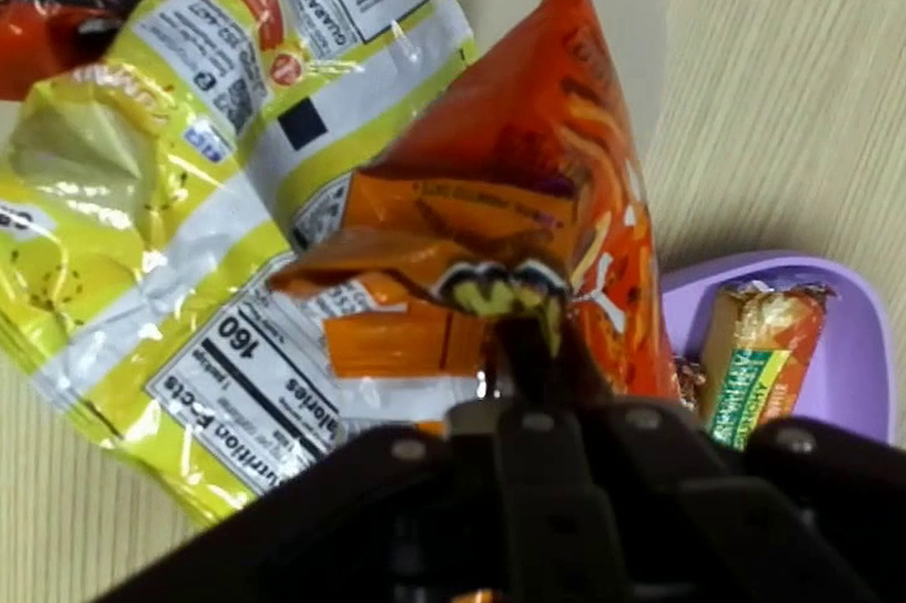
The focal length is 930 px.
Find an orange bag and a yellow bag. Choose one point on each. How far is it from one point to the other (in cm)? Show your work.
Orange bag: pixel (493, 230), depth ≈ 16.0 cm
Yellow bag: pixel (160, 188), depth ≈ 20.7 cm
Difference across the image ≈ 6.9 cm
Depth difference = 20.7 - 16.0 = 4.7 cm
Total distance = sqrt(difference across the image^2 + depth difference^2) = sqrt(6.9^2 + 4.7^2) = 8.3 cm
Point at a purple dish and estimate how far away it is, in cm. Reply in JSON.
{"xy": [849, 389], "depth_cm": 42.3}
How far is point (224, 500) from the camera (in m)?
0.22
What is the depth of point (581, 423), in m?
0.13
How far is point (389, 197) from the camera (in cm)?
16.8
